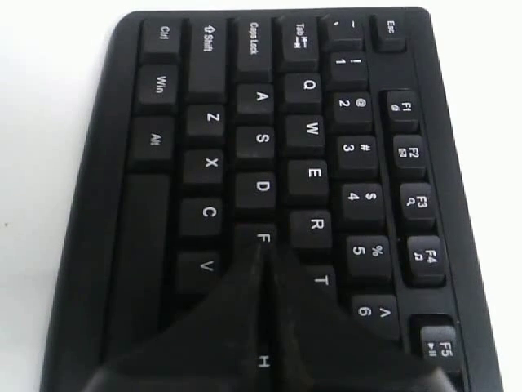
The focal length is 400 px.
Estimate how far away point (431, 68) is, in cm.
16.5
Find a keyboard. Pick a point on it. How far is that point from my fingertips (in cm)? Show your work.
Where the fingertips would meet: at (266, 292), depth ≈ 12.0 cm
Keyboard: at (292, 128), depth ≈ 15.2 cm
Ahead = object depth − fingertip depth = 15.2 − 12.0 = 3.2 cm
Right of the fingertips ≈ 1.0 cm
Down from the fingertips ≈ -5.3 cm
Total distance = √(ahead² + right² + down²) = √(3.2² + 1.0² + (-5.3)²) = 6.3 cm
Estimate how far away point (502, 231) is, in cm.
15.9
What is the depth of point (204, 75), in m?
0.161
